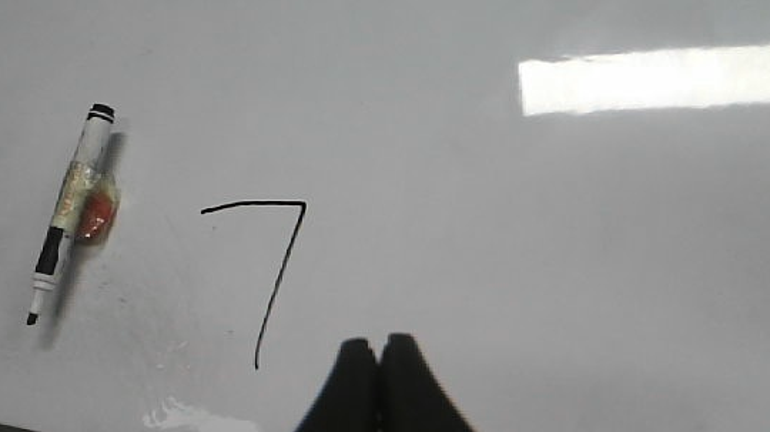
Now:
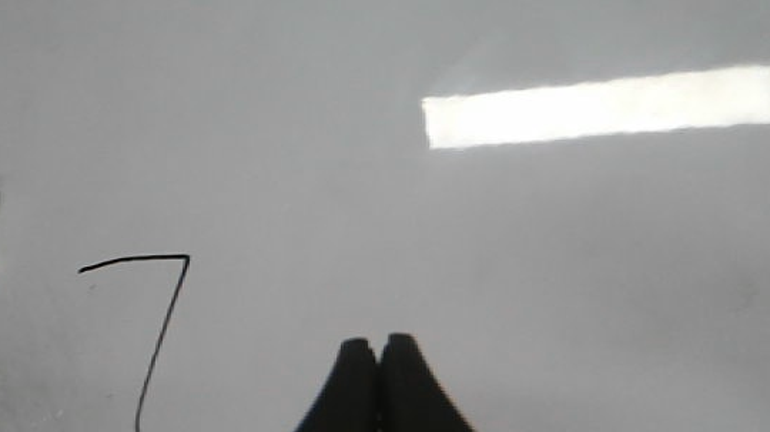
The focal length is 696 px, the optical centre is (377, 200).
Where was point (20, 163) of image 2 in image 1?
[145, 107]
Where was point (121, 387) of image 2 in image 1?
[240, 324]
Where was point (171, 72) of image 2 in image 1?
[290, 23]
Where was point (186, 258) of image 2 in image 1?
[302, 205]
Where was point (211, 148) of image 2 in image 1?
[328, 101]
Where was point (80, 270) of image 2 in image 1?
[202, 211]
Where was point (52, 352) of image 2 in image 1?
[175, 288]
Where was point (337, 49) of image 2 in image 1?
[457, 4]
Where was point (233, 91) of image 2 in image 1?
[350, 45]
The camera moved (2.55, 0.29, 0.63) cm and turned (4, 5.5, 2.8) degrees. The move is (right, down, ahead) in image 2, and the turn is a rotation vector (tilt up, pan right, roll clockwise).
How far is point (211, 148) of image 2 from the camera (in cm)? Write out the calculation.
Same point in image 1: (328, 101)
Lens distortion: small
Without the rotation = (328, 101) rotated by (-4, -5.5, -2.8) degrees = (257, 153)
Shift in x = 257 - 211 = 46 px
Pixels from centre = 257 - 377 = -120 px
Depth = (focal length * move right - pixels from centre * move ahead) / shift = (696 * 2.55 - (-120) * 0.63) / 46 = (1774.8 - (-75.6)) / 46 = 1850.4 / 46 = 40.2 cm
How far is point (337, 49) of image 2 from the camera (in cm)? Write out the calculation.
Same point in image 1: (457, 4)
Lens distortion: small
Without the rotation = (457, 4) rotated by (-4, -5.5, -2.8) degrees = (381, 55)
Shift in x = 381 - 337 = 44 px
Pixels from centre = 381 - 377 = 4 px
Depth = (focal length * move right - pixels from centre * move ahead) / shift = (696 * 2.55 - 4 * 0.63) / 44 = (1774.8 - 2.52) / 44 = 1772.28 / 44 = 40.3 cm
